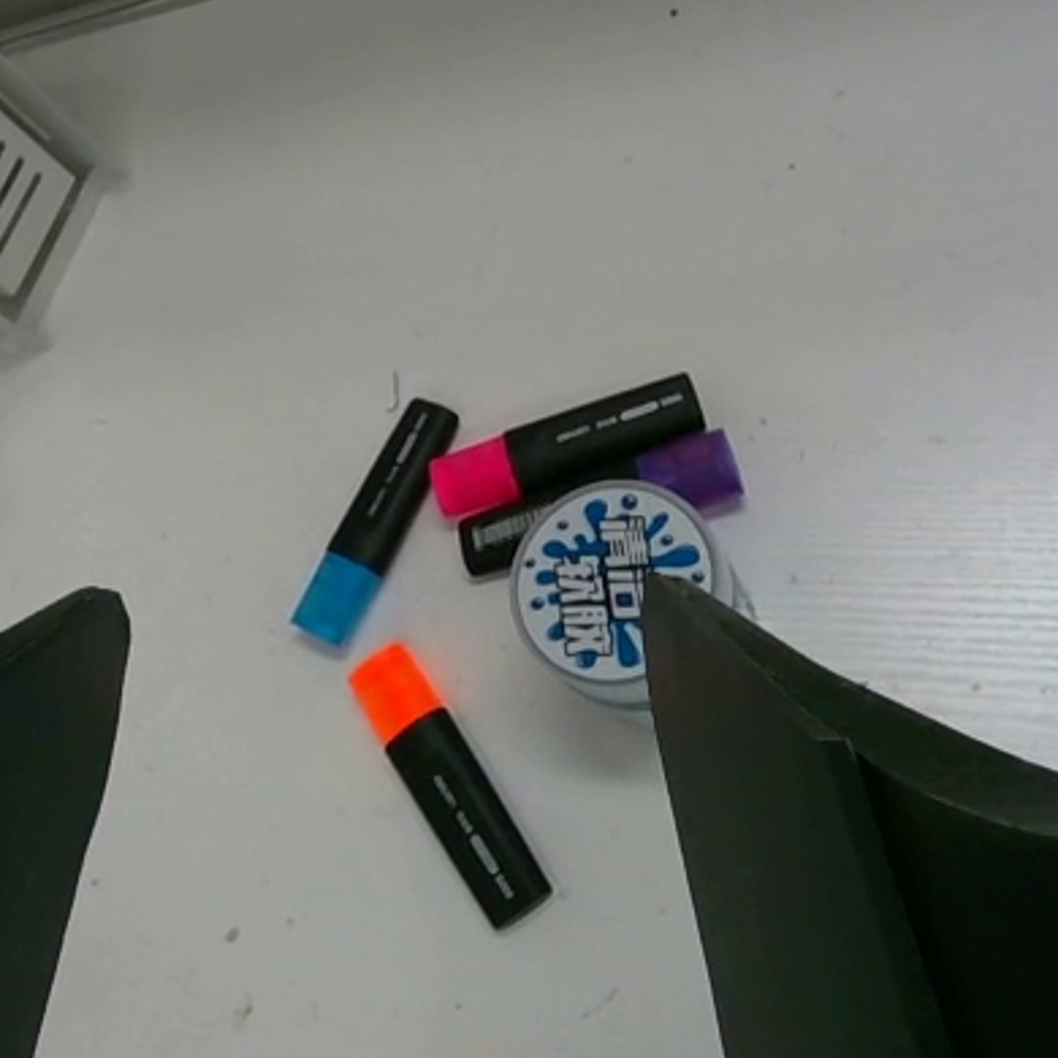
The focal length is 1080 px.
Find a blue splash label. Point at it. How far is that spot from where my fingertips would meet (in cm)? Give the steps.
Where the fingertips would meet: at (382, 605), depth ≈ 14.9 cm
Blue splash label: at (587, 560), depth ≈ 32.0 cm
Ahead = object depth − fingertip depth = 32.0 − 14.9 = 17.1 cm
Right of the fingertips ≈ 5.5 cm
Down from the fingertips ≈ 0.9 cm
Total distance = √(ahead² + right² + down²) = √(17.1² + 5.5² + 0.9²) = 18.0 cm
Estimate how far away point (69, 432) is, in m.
0.537
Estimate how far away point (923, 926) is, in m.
0.067
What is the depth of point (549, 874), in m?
0.358
